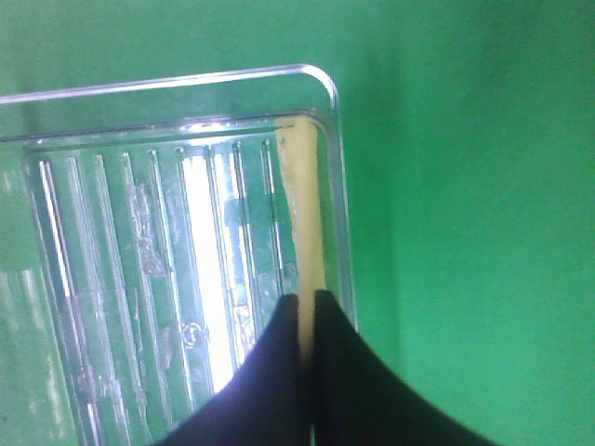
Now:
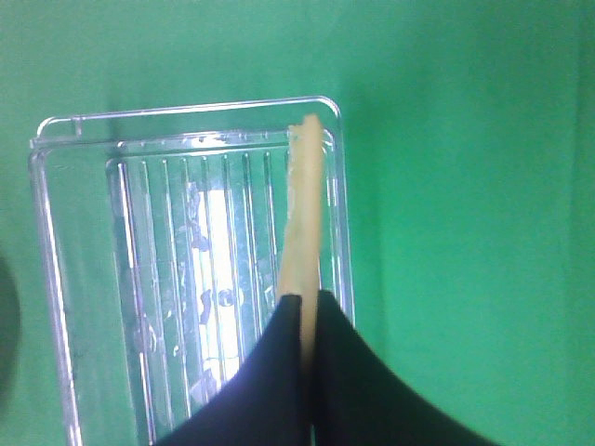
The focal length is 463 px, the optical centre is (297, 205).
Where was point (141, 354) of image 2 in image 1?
[89, 405]
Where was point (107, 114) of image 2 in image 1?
[19, 97]
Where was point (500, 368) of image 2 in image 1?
[551, 418]
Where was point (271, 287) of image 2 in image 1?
[250, 320]
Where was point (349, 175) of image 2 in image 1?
[350, 171]
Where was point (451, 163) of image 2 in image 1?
[491, 153]
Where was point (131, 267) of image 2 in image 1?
[67, 295]
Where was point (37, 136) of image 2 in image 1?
out of view
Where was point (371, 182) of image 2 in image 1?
[380, 181]
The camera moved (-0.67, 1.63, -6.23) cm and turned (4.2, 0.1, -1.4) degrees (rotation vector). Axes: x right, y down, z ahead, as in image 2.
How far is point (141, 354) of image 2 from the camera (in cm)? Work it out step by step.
Same point in image 1: (89, 405)
Lens distortion: small
Corrected for the turn = (89, 405) rotated by (-4.2, -0.1, 1.4) degrees = (75, 441)
Disparity in y = 441 - 354 = 87 px
Pixels from centre = 441 - 205 = 236 px
Depth = (focal length · move down - pixels from centre · move ahead) / disparity = (463 · 1.63 - 236 · (-6.23)) / 87 = (754.69 - (-1470.28)) / 87 = 2224.97 / 87 = 25.6 cm
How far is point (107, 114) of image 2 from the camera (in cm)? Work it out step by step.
Same point in image 1: (19, 97)
Lens distortion: small
Corrected for the turn = (19, 97) rotated by (-4.2, -0.1, 1.4) degrees = (24, 126)
Disparity in x = 24 - 107 = -83 px
Pixels from centre = 24 - 297 = -273 px
Depth = (focal length · move right - pixels from centre · move ahead) / disparity = (463 · (-0.67) - (-273) · (-6.23)) / (-83) = (-310.21 - 1700.79) / (-83) = -2011 / (-83) = 24.2 cm
